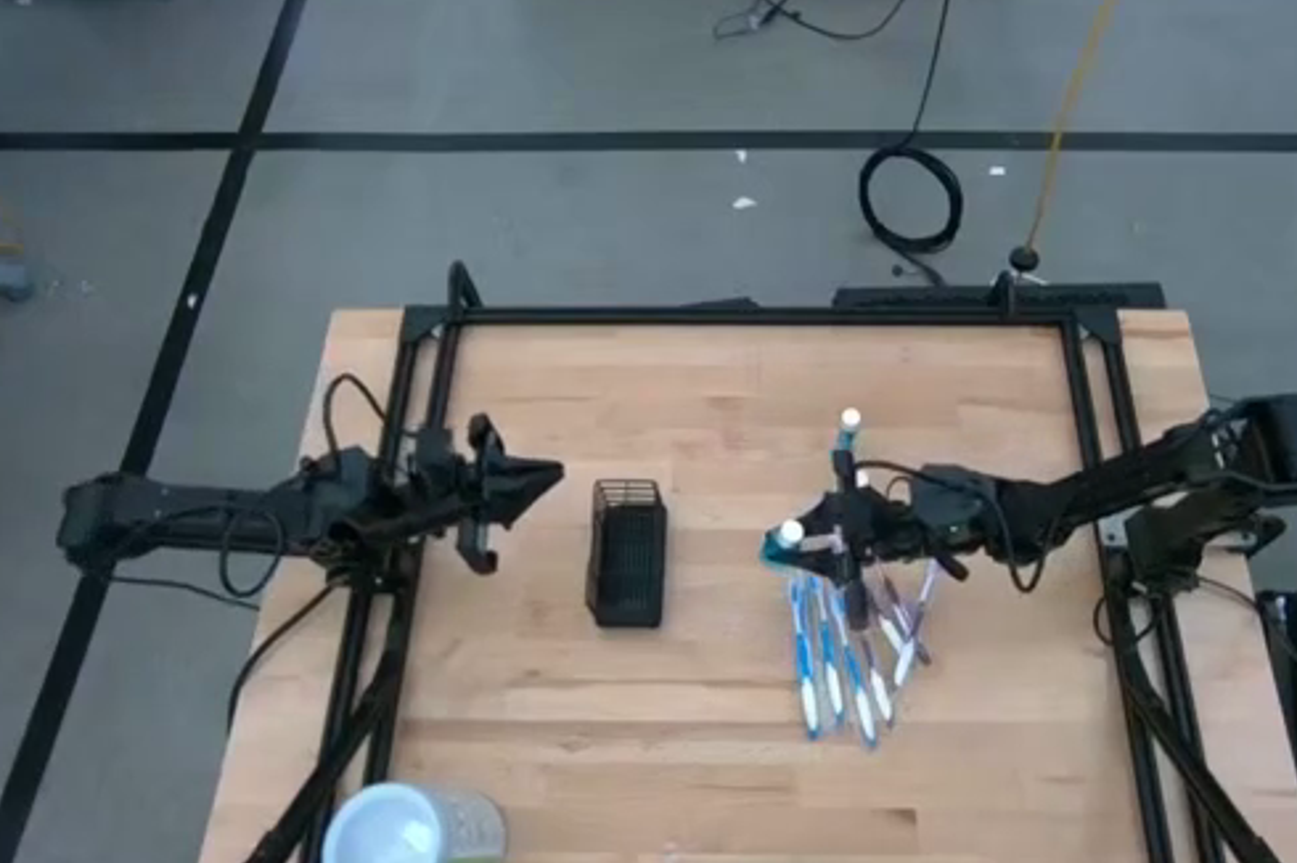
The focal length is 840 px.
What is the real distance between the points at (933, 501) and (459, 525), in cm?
43.6
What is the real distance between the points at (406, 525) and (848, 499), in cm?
43.4
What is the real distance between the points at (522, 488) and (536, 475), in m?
0.019
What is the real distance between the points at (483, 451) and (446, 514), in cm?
8.5
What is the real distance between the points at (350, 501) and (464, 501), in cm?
10.4
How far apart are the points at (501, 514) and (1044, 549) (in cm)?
53.0
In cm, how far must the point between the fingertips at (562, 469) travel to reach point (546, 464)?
1.7
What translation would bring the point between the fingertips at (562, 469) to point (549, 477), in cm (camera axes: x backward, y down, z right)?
1.1, 0.7, -1.1
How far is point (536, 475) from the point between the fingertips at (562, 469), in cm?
2.7
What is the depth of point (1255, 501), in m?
0.689
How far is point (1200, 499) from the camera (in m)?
0.812
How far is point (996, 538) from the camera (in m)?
0.798
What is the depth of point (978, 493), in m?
0.754
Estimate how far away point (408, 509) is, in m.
0.827
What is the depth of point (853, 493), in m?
0.788
